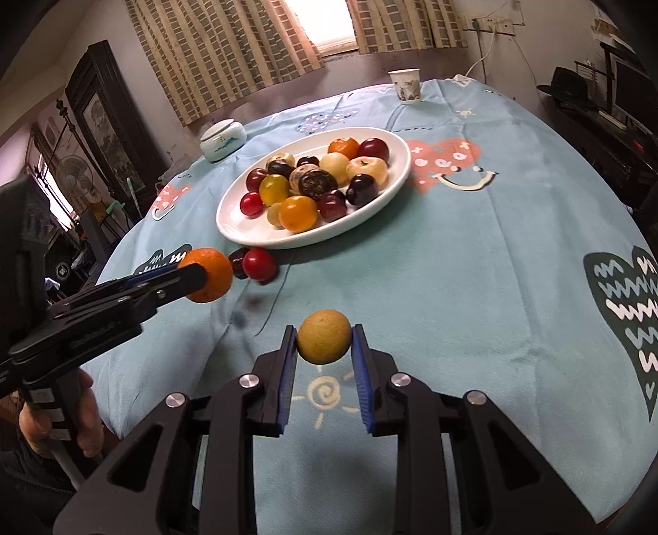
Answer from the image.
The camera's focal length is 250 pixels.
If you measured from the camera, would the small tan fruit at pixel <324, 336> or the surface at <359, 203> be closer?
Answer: The small tan fruit at pixel <324, 336>
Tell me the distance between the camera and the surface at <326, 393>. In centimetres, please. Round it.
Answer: 15cm
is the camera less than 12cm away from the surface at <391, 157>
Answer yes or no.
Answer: No
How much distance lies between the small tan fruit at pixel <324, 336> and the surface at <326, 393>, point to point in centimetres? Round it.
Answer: 7cm
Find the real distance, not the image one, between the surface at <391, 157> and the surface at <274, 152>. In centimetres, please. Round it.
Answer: 20cm
